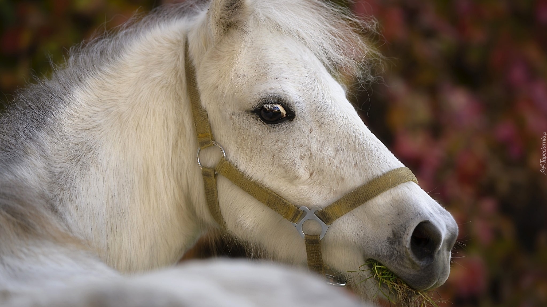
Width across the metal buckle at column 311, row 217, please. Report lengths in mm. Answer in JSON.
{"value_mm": 42}
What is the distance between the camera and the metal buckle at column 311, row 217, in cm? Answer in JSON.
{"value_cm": 66.9}
